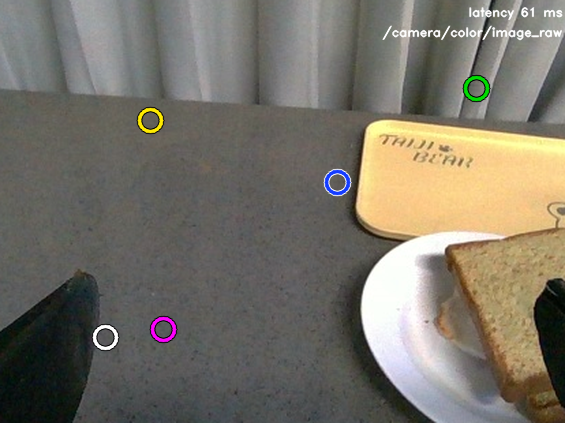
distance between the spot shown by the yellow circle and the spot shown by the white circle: 0.370 m
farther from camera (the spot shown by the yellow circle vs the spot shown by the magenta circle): the spot shown by the yellow circle
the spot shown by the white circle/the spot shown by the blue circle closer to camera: the spot shown by the white circle
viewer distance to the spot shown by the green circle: 0.691 m
